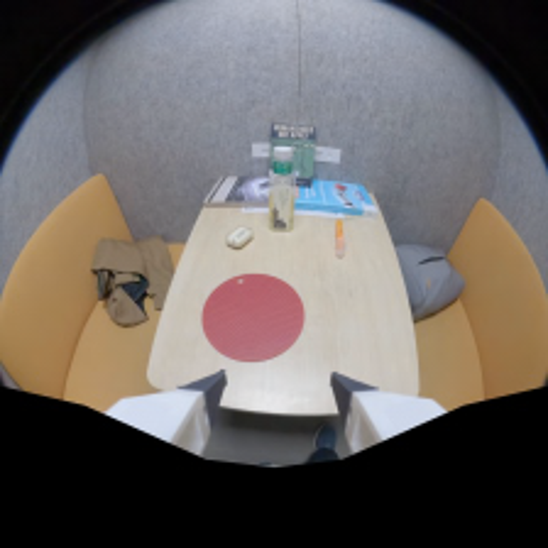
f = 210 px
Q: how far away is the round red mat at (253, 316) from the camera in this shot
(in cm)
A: Around 35.3 centimeters.
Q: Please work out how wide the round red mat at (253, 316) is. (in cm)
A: Around 17.1 centimeters.
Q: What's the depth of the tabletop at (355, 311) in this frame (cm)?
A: Around 36.0 centimeters.
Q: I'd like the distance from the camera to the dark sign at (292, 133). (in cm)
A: Around 55.1 centimeters.
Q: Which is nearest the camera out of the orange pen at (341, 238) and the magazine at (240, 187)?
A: The orange pen.
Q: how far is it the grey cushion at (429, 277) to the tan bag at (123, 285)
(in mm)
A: Around 1095 millimeters.
